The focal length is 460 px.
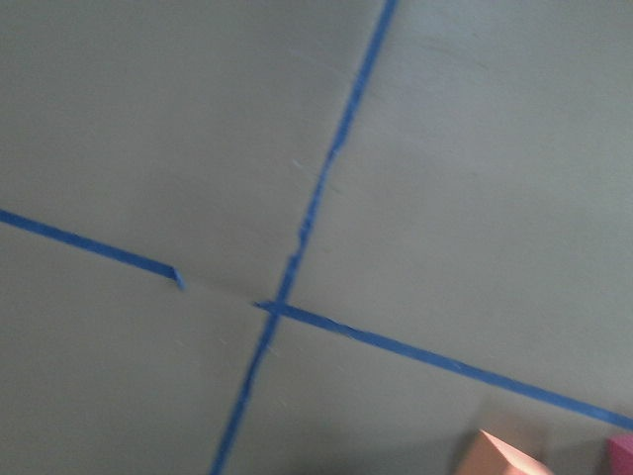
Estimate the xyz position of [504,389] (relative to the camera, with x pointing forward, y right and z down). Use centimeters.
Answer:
(36.9, 15.1, 12.4)

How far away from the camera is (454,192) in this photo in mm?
370

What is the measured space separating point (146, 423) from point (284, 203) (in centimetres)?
20.9

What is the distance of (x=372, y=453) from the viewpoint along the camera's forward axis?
1.209 feet

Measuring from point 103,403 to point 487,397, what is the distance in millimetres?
310

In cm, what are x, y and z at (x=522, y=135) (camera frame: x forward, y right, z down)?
(37.0, 16.6, -8.2)

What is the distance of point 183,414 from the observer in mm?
368

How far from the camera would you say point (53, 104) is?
0.37 m

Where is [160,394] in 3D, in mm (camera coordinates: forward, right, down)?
(368, -127, 128)

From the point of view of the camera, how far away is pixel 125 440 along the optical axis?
36.8cm

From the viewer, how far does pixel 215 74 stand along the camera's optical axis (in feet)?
1.22

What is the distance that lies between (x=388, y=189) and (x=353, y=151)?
0.136 feet

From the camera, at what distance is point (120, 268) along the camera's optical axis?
1.214 ft

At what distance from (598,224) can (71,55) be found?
1.480 ft

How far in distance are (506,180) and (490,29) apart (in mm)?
124

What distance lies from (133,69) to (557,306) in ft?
1.29

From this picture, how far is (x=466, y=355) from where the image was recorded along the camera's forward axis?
0.37m

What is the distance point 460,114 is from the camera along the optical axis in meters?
0.37
